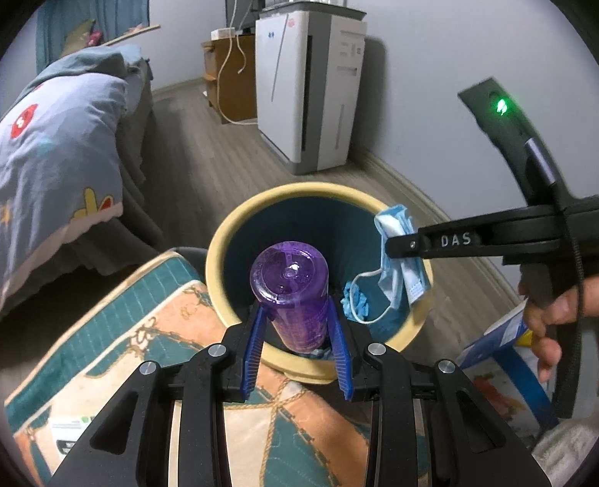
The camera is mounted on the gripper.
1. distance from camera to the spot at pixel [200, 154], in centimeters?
The depth is 92.0 centimeters.
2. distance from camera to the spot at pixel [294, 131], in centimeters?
The depth is 69.8 centimeters.
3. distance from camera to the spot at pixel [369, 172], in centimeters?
The depth is 84.9 centimeters.
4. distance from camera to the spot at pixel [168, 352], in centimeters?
The depth is 20.3 centimeters.
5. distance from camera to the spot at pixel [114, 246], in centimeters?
The depth is 36.4 centimeters.
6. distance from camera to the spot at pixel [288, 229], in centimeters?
The depth is 36.2 centimeters.
